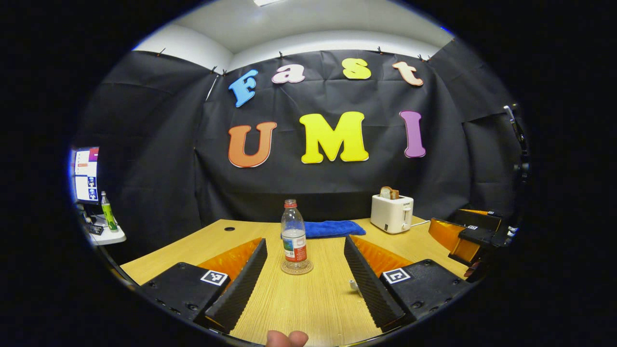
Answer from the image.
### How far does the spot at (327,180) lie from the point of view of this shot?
The camera is 69cm from the spot at (327,180).

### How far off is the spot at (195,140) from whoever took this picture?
It's roughly 75cm from the lens.

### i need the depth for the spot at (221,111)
That's 81cm.

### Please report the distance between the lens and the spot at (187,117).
Looks like 67cm.

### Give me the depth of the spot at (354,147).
I'd say 68cm.

